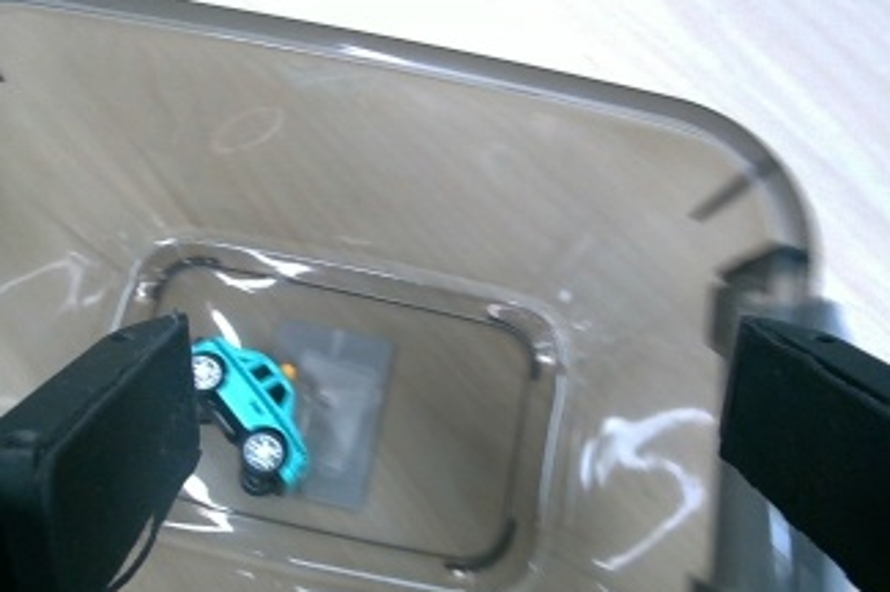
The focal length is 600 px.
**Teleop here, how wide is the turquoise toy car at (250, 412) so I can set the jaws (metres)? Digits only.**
0.028

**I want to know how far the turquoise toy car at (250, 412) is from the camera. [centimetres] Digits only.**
21.2

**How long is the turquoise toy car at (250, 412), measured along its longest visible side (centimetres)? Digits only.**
6.0

